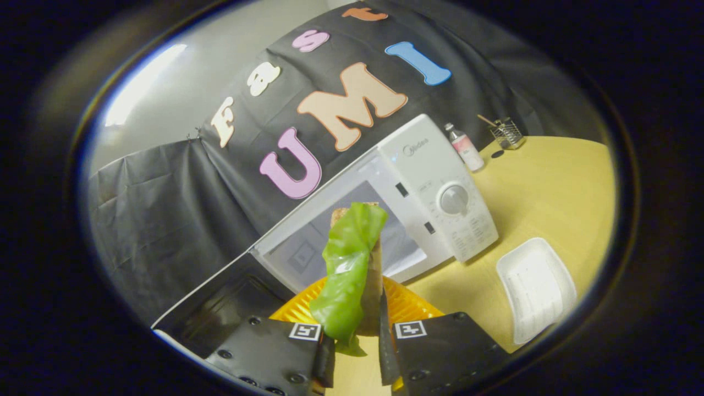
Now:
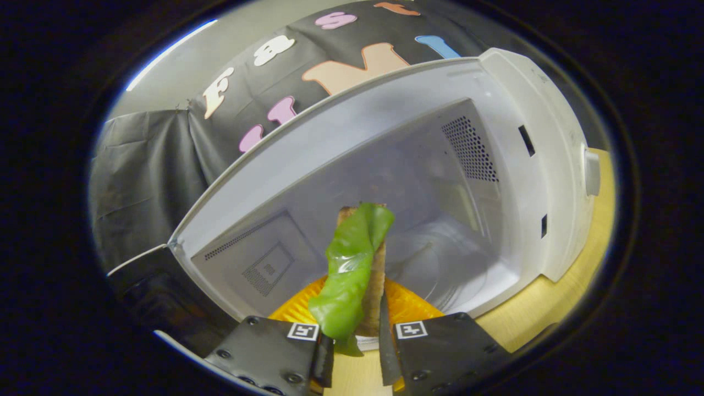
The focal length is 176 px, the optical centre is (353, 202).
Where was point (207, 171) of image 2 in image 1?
[235, 193]
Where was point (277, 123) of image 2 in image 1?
[287, 150]
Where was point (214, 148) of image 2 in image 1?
[238, 173]
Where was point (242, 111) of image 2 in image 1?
[255, 141]
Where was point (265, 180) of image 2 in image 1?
[301, 220]
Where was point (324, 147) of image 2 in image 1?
[318, 209]
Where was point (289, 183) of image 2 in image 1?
[309, 220]
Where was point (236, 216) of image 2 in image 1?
[291, 232]
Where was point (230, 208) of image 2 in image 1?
[288, 229]
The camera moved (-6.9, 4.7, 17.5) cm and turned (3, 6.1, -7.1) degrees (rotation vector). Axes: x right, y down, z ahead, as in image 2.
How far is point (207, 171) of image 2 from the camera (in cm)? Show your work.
Same point in image 1: (235, 193)
Lens distortion: too large to triangulate
Depth ~ 60.3 cm
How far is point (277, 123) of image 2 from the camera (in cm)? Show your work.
Same point in image 1: (287, 150)
Lens distortion: too large to triangulate
Depth ~ 50.5 cm
